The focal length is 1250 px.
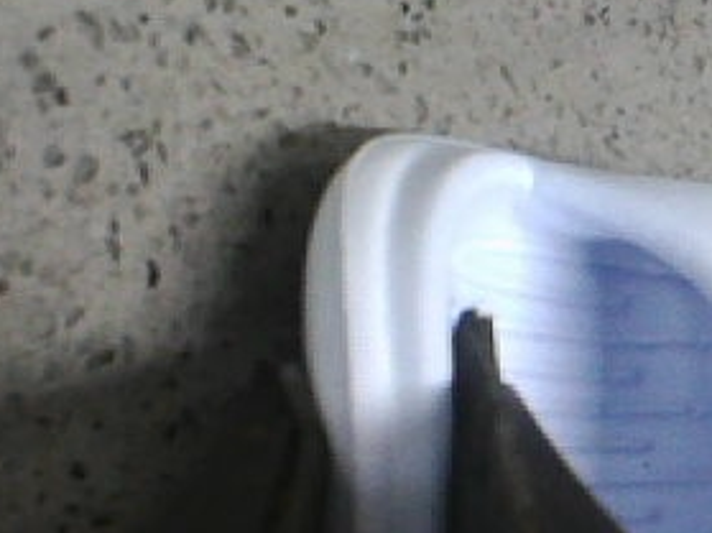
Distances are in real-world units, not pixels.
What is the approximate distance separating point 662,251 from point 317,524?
67 mm

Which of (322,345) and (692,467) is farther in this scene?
(692,467)

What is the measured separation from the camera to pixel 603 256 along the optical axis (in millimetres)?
158

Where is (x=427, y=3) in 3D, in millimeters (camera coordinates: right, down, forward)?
(9, -33, 153)

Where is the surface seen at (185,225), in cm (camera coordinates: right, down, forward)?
(-1.7, -0.4, 12.9)

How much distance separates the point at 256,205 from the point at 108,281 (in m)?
0.019

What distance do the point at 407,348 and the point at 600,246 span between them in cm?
4.7

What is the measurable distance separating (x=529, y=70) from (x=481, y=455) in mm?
71

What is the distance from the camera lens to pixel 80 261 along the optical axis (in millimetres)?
121

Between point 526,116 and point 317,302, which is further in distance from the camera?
point 526,116

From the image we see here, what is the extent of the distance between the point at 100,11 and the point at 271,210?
0.027m

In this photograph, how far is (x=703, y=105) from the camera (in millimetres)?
185

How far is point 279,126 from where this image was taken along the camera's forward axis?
137 mm

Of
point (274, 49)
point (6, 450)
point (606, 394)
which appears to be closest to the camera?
point (6, 450)

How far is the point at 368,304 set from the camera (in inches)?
4.79

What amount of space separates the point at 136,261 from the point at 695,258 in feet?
0.231

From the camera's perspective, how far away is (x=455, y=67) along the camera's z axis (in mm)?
154

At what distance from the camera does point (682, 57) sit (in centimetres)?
18.3

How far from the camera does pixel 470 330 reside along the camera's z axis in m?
0.126

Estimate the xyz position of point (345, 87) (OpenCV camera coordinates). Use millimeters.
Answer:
(-1, -21, 143)

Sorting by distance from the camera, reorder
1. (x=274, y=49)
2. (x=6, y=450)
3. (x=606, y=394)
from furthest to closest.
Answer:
1. (x=606, y=394)
2. (x=274, y=49)
3. (x=6, y=450)

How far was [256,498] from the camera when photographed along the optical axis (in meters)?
0.097

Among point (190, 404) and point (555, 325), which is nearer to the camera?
point (190, 404)
